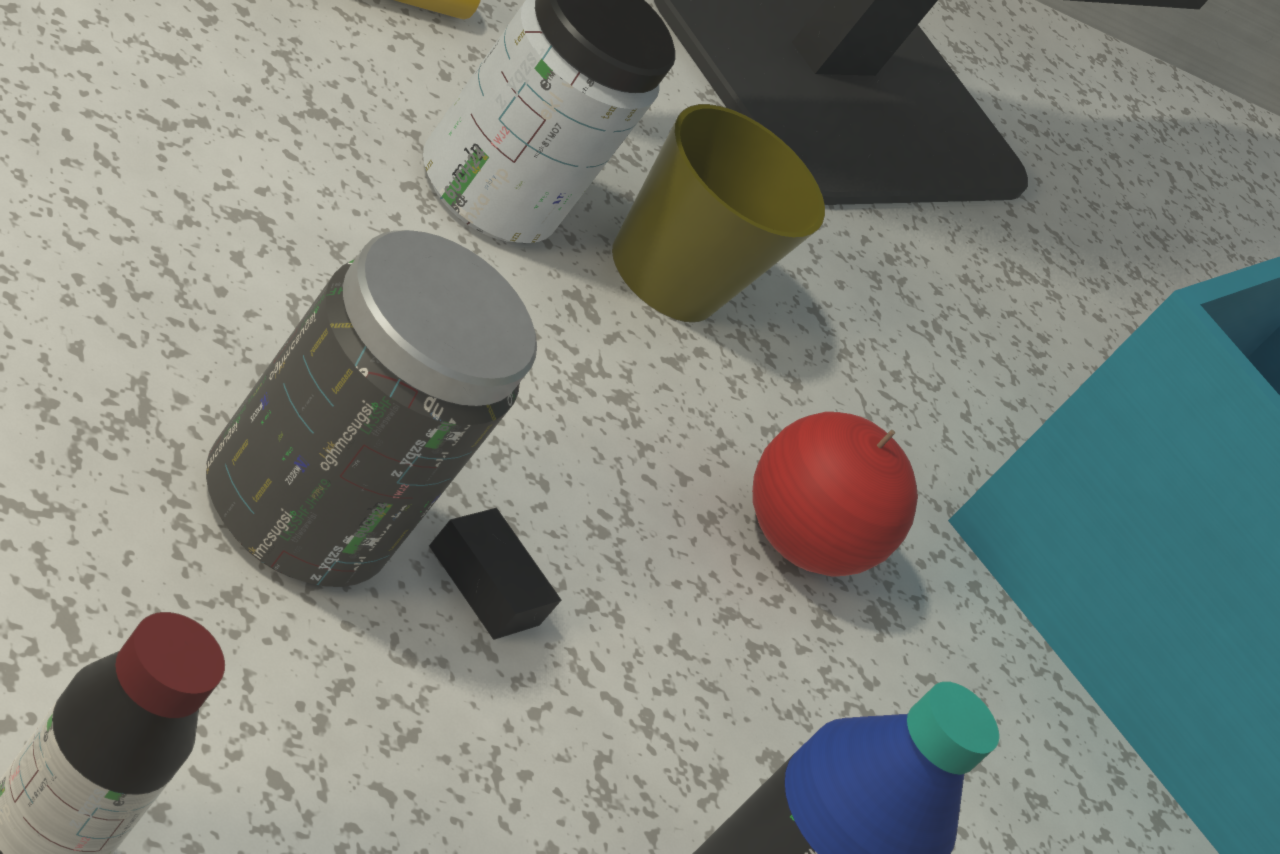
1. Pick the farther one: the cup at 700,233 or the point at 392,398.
cup at 700,233
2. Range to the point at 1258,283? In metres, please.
1.25
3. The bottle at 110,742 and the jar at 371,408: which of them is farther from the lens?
jar
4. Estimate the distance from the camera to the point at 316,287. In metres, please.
1.14
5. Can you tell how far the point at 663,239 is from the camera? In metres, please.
1.24
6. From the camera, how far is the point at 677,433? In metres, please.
1.21
